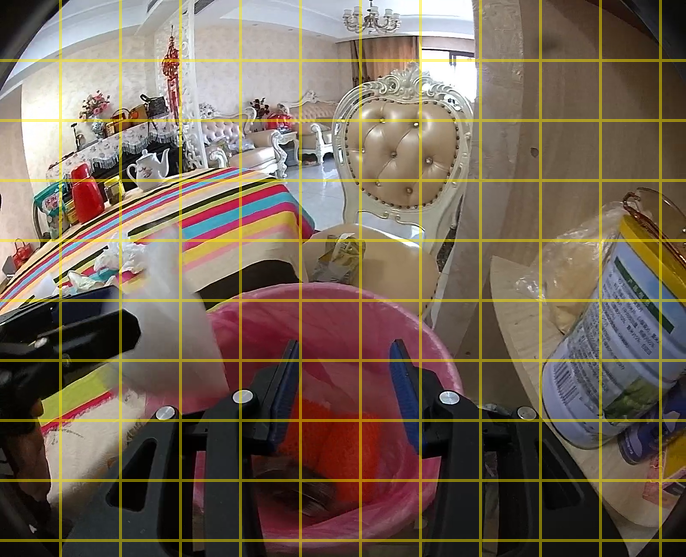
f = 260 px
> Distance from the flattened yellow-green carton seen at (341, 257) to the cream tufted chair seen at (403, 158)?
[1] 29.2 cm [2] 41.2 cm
[2] 41.2 cm
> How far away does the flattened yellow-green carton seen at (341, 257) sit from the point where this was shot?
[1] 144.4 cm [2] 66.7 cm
[2] 66.7 cm
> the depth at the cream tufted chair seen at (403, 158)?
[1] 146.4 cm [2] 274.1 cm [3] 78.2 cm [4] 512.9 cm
[3] 78.2 cm
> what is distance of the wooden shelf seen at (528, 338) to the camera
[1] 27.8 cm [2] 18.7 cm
[2] 18.7 cm
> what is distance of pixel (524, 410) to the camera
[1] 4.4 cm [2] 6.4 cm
[2] 6.4 cm
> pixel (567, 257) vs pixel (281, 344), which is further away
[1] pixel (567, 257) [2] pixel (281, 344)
[2] pixel (281, 344)
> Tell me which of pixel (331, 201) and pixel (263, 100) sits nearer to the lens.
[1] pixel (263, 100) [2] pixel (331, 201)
[2] pixel (331, 201)
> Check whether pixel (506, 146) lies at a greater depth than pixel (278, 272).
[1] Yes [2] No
[2] No
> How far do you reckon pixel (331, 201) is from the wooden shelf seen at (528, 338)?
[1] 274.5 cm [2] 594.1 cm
[1] 274.5 cm
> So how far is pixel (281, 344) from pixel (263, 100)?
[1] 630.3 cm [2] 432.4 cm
[2] 432.4 cm
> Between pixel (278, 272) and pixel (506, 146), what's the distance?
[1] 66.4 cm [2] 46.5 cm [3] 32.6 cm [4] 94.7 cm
[3] 32.6 cm
